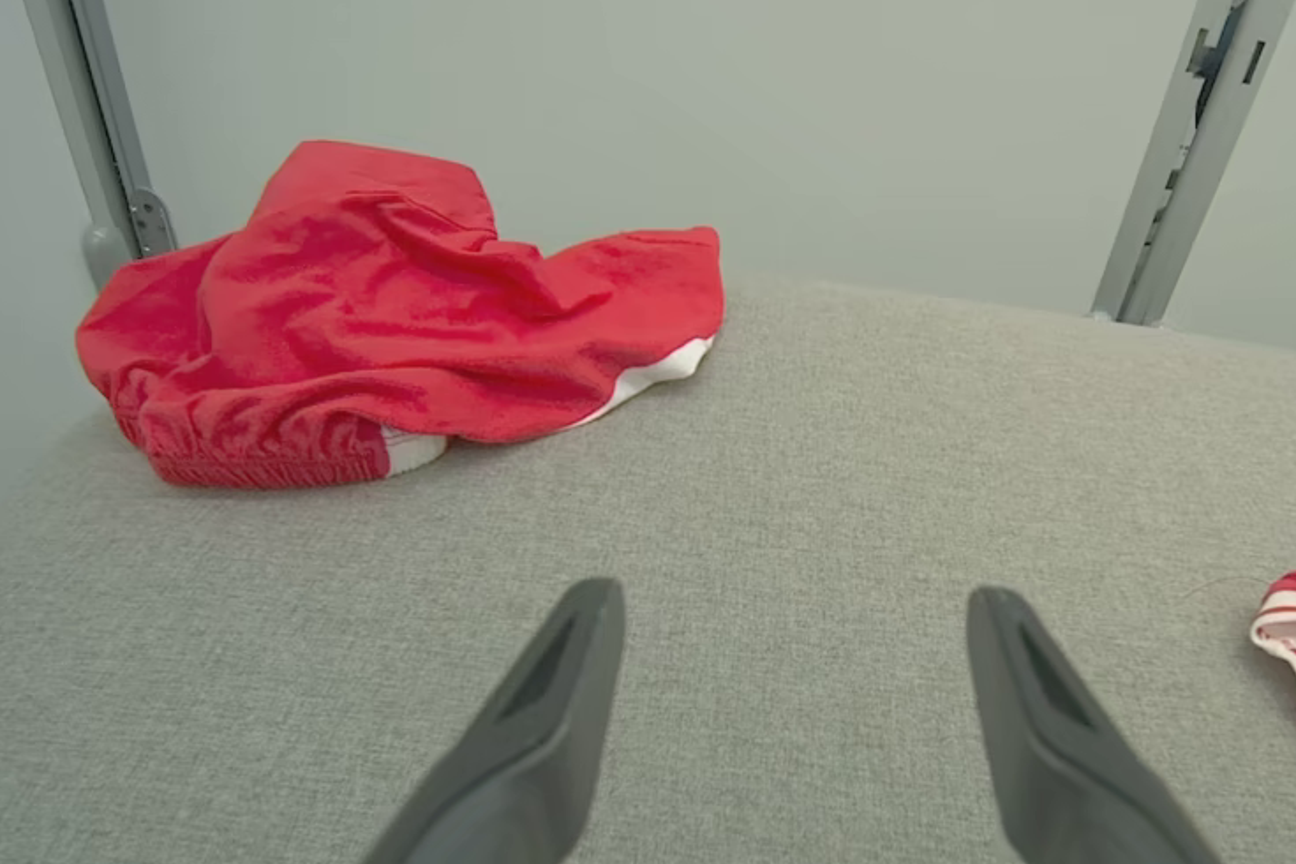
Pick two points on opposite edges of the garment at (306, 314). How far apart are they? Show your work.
Physical size: about 27.3 cm
Edges: (78, 343), (719, 263)
Size in pixels = sqrt((719 - 78)^2 + (343 - 263)^2) = 646 px
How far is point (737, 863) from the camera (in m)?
0.216
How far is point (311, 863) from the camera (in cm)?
20.5
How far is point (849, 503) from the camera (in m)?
0.320
